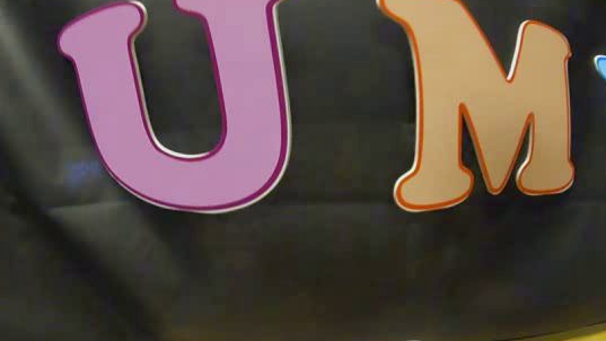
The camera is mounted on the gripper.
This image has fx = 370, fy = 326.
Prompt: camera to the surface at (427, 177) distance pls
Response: approximately 41.6 centimetres

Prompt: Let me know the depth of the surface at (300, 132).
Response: approximately 40.6 centimetres

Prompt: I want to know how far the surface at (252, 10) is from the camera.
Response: approximately 32.3 centimetres

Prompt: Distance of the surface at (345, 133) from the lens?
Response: approximately 40.7 centimetres

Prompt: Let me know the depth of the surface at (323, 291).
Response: approximately 46.2 centimetres

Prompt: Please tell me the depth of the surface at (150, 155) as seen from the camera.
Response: approximately 42.0 centimetres

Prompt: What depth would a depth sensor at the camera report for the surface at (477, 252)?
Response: approximately 45.3 centimetres

